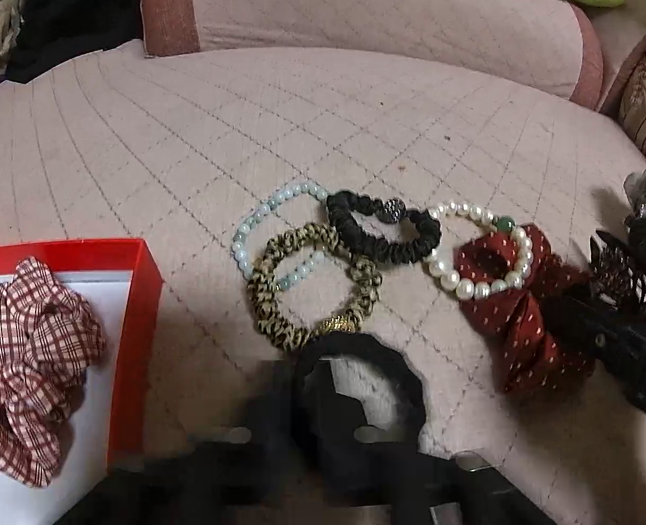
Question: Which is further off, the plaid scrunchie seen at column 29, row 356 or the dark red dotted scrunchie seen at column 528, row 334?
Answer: The dark red dotted scrunchie is further.

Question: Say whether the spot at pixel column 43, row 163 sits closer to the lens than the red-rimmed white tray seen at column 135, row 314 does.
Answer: no

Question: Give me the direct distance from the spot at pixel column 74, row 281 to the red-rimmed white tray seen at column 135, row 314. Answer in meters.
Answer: Looks like 0.060 meters.

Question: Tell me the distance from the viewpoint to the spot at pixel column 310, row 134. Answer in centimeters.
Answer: Somewhere near 21.3 centimeters.

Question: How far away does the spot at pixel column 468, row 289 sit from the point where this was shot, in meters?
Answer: 0.144 meters or so.

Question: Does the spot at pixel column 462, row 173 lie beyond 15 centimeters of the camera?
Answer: yes

